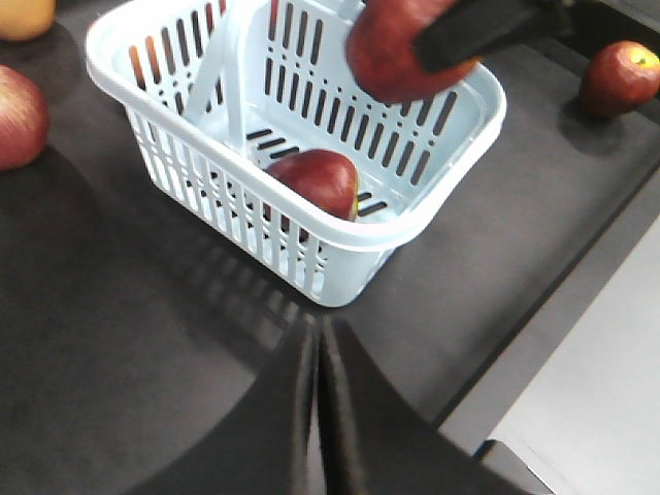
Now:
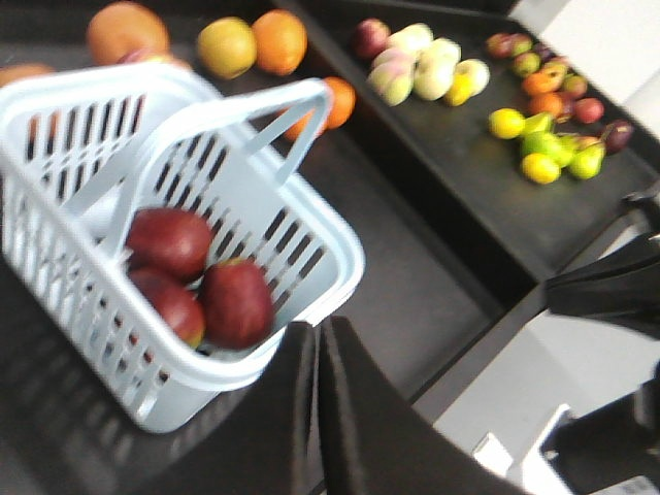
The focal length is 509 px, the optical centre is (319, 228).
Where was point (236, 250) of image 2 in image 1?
[361, 124]
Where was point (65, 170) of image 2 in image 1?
[181, 94]
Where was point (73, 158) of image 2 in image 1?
[181, 78]
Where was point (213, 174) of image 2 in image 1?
[316, 54]
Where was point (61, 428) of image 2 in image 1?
[250, 318]
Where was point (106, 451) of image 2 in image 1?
[292, 331]
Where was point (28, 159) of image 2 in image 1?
[142, 89]
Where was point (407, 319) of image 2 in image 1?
[566, 151]
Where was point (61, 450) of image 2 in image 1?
[256, 336]
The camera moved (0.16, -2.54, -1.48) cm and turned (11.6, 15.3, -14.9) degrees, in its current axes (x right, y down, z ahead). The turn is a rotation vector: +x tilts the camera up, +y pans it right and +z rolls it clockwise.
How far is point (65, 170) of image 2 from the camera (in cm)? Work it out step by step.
Same point in image 1: (181, 94)
Lens distortion: small
Corrected for the turn = (181, 94) rotated by (-11.6, -15.3, 14.9) degrees = (61, 140)
Parallax in y = 140 - 170 = -30 px
Pixels from centre = 140 - 228 = -88 px
Depth = (focal length × move down - pixels from centre × move ahead) / parallax = (509 × (-2.54) - (-88) × (-1.48)) / (-30) = (-1292.86 - 130.24) / (-30) = -1423.1 / (-30) = 47.4 cm
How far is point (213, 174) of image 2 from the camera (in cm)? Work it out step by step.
Same point in image 1: (316, 54)
Lens distortion: small
Corrected for the turn = (316, 54) rotated by (-11.6, -15.3, 14.9) degrees = (213, 147)
Parallax in y = 147 - 174 = -27 px
Pixels from centre = 147 - 228 = -81 px
Depth = (focal length × move down - pixels from centre × move ahead) / parallax = (509 × (-2.54) - (-81) × (-1.48)) / (-27) = (-1292.86 - 119.88) / (-27) = -1412.74 / (-27) = 52.3 cm
